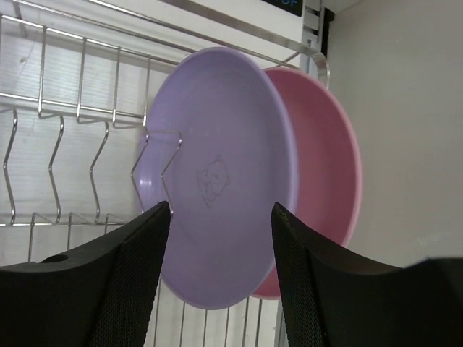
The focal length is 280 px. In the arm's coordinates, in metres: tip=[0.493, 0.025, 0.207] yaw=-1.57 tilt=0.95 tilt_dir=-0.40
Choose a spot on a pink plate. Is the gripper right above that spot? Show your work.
Pink plate: at (330, 166)
Going straight down, the gripper lands at: (150, 188)
Gap right in the image ≈ 0.096 m
Gap up in the image ≈ 0.024 m
Image right, in the arm's axes = (cos(yaw), sin(yaw)) = (cos(-1.57), sin(-1.57)) = (0.001, -1.000)
Image up, in the arm's axes = (-sin(yaw), cos(yaw)) = (1.000, 0.001)
Move = gap right · image right + gap up · image up = 0.096 · (0.001, -1.000) + 0.024 · (1.000, 0.001) = (0.024, -0.096) m
Target = tip + move = (0.493, 0.025) + (0.024, -0.096) = (0.517, -0.071) m
Distance to move = √(0.024² + (-0.096)²) = 0.099 m
Lined up (within 0.02 m)? 0.099 ≥ 0.02, so no
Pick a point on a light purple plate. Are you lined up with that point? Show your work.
Light purple plate: at (234, 166)
Going straight down, the gripper lands at: (150, 188)
Gap right in the image ≈ 0.041 m
Gap up in the image ≈ 0.023 m
Image right, in the arm's axes = (cos(yaw), sin(yaw)) = (cos(-1.57), sin(-1.57)) = (0.001, -1.000)
Image up, in the arm's axes = (-sin(yaw), cos(yaw)) = (1.000, 0.001)
Move = gap right · image right + gap up · image up = 0.041 · (0.001, -1.000) + 0.023 · (1.000, 0.001) = (0.023, -0.041) m
Target = tip + move = (0.493, 0.025) + (0.023, -0.041) = (0.516, -0.016) m
Distance to move = √(0.023² + (-0.041)²) = 0.047 m
Lined up (within 0.02 m)? 0.047 ≥ 0.02, so no
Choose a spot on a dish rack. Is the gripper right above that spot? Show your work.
Dish rack: at (77, 88)
Going straight down, the gripper lands at: (150, 188)
Gap right in the image ≈ -0.065 m
Gap up in the image ≈ 0.097 m
Image right, in the arm's axes = (cos(yaw), sin(yaw)) = (cos(-1.57), sin(-1.57)) = (0.001, -1.000)
Image up, in the arm's axes = (-sin(yaw), cos(yaw)) = (1.000, 0.001)
Move = gap right · image right + gap up · image up = -0.065 · (0.001, -1.000) + 0.097 · (1.000, 0.001) = (0.097, 0.065) m
Target = tip + move = (0.493, 0.025) + (0.097, 0.065) = (0.590, 0.090) m
Distance to move = √(0.097² + 0.065²) = 0.117 m
Lined up (within 0.02 m)? 0.117 ≥ 0.02, so no
